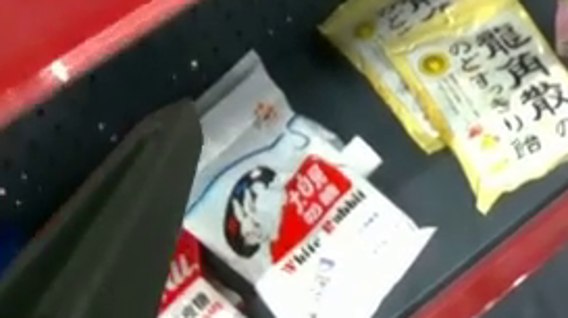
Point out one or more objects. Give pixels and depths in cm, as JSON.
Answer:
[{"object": "yellow snack bag", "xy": [506, 94], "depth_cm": 55.6}]

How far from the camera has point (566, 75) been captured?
1.815 ft

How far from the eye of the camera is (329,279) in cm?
52.7

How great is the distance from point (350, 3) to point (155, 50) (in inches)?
7.50

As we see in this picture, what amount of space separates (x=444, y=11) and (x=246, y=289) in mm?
305

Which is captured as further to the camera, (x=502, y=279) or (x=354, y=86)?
(x=354, y=86)

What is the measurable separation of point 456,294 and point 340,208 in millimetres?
113

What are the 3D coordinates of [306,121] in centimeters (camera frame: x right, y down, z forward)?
(2.0, -3.0, 57.4)

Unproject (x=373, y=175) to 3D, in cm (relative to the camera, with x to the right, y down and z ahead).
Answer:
(7.7, 1.5, 58.4)

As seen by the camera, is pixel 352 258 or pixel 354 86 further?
pixel 354 86

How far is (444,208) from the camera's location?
1.792ft

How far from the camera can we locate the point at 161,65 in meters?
0.628

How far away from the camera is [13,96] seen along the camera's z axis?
187 mm

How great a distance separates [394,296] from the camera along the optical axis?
0.522 metres

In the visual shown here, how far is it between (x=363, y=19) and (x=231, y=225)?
240 mm

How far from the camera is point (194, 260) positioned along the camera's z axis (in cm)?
54.2

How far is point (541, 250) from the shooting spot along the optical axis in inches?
21.17
